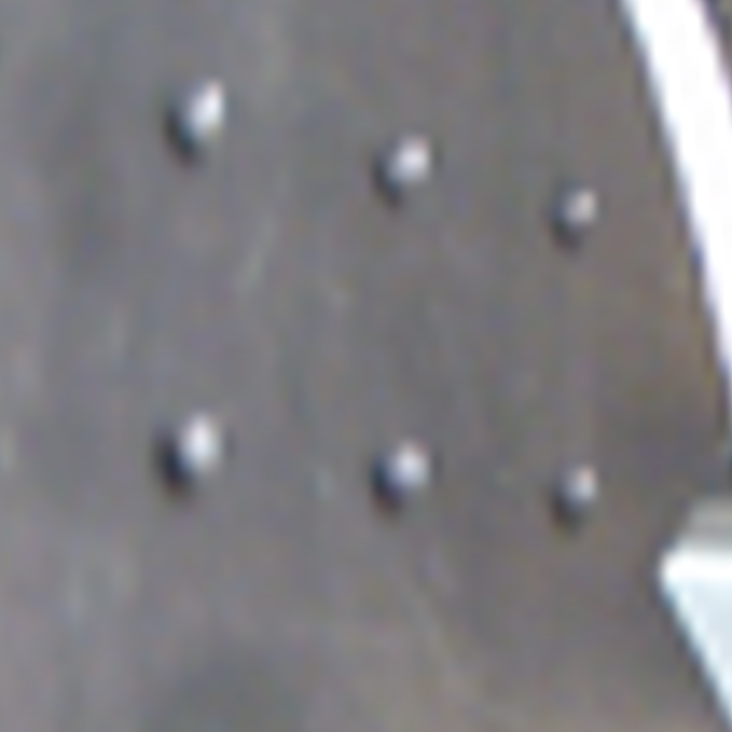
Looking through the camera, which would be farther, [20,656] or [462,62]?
[462,62]

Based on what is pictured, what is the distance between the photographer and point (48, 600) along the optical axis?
0.129 m

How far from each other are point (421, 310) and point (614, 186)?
32 millimetres

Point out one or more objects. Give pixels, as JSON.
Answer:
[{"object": "cable", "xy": [697, 117]}]

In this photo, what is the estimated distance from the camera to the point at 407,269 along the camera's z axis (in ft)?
0.508

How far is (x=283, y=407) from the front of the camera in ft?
0.475

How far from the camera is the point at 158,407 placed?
5.40 inches

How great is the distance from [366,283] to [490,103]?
0.95 inches

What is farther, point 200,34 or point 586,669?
point 586,669

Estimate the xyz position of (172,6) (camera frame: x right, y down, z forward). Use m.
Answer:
(-0.019, -0.026, 0.141)

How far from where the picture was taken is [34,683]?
128 millimetres

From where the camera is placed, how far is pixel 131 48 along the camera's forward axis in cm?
13.8

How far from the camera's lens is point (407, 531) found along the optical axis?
0.499 ft

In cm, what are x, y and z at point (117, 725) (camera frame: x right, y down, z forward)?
(-2.3, 2.4, 13.2)

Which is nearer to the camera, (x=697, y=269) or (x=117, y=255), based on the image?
(x=117, y=255)

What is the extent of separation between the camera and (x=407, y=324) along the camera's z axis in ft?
0.506

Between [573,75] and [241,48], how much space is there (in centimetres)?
4.5

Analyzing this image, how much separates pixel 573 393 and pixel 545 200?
1.7cm
